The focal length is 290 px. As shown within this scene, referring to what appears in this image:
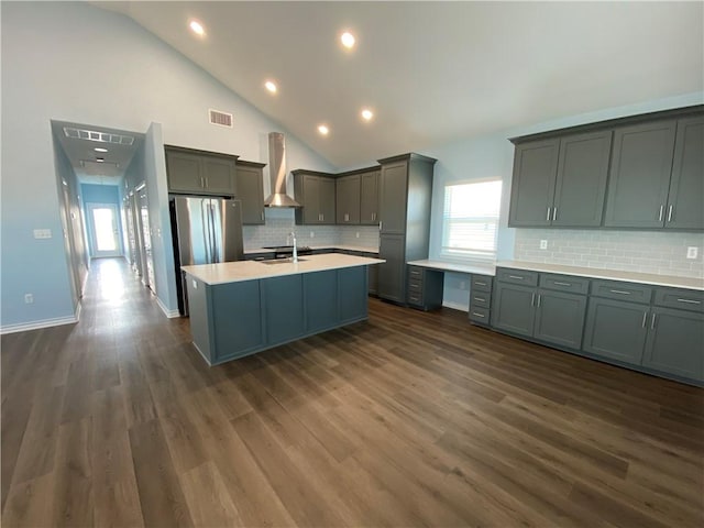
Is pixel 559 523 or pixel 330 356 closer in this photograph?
pixel 559 523

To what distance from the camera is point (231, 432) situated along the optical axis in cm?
202

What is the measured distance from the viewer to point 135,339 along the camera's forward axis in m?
3.57

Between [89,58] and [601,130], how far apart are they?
638cm

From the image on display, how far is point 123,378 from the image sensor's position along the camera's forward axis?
269 cm

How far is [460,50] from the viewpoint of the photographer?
308cm

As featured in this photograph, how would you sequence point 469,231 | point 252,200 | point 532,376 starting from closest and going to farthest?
1. point 532,376
2. point 469,231
3. point 252,200

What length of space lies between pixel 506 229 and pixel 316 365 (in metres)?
3.25

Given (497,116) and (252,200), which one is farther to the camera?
(252,200)

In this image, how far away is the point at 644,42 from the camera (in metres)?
2.50

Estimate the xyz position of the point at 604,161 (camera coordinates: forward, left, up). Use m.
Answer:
(3.08, -2.70, 1.10)

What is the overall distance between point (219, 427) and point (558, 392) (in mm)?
2807

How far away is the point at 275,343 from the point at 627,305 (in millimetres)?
3711

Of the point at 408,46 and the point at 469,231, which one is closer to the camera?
the point at 408,46

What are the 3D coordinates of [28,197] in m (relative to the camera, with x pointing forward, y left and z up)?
(3.65, 4.11, 0.84)

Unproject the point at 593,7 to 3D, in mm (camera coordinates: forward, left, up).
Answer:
(2346, -1968, 2093)

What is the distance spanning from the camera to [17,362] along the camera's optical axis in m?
2.94

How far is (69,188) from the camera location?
18.8ft

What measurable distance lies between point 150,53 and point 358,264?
4533 mm

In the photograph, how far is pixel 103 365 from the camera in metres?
2.92

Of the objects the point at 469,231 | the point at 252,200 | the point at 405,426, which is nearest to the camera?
the point at 405,426

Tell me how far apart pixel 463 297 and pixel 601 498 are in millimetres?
3378

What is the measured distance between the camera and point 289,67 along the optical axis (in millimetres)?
4242
